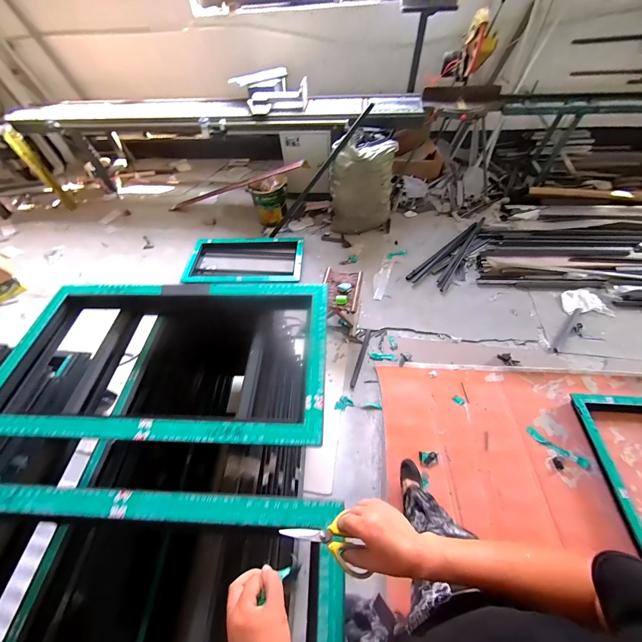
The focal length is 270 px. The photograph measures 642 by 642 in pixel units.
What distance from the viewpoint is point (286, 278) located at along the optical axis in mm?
2044

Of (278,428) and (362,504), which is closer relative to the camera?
(362,504)

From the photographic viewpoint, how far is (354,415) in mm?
1495

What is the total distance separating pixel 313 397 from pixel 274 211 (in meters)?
2.102

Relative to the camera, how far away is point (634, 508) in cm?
115.9

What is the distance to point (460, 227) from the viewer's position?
240.8 centimetres

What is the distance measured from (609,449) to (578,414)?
176 millimetres

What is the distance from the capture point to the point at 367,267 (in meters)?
2.226

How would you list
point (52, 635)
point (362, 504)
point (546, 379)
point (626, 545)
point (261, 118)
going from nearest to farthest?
point (362, 504), point (52, 635), point (626, 545), point (546, 379), point (261, 118)

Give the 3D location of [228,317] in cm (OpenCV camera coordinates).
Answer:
(-49.8, -2.1, 147.3)

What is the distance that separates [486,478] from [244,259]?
2.125m

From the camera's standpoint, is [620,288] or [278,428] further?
[620,288]

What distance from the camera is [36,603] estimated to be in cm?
59.3

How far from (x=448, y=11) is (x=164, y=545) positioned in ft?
11.106

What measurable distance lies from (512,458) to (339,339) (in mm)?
1079

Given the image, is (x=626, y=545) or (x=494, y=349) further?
(x=494, y=349)

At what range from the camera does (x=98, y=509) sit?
22.21 inches

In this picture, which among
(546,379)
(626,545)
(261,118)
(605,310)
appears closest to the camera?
(626,545)

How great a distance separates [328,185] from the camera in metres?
2.154

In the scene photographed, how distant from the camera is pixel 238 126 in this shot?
2.177 meters

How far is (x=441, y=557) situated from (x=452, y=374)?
1373 mm

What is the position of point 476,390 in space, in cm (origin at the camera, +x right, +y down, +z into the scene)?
(86.7, 38.8, 153.5)

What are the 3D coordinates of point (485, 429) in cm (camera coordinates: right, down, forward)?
(84.8, 56.1, 141.7)
